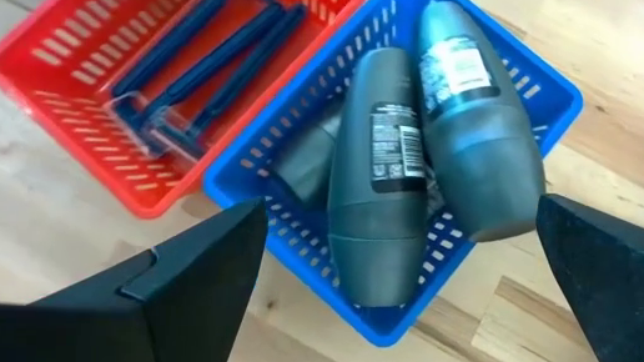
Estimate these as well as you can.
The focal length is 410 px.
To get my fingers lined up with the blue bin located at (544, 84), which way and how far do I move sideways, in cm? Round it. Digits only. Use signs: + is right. 7
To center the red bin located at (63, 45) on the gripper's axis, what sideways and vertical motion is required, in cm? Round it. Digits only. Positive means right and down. [-17, -3]
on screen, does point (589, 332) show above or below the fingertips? Below.
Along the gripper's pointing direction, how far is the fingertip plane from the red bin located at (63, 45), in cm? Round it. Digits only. 12
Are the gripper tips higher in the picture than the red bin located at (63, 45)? No.
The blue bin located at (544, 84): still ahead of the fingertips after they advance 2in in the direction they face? Yes.
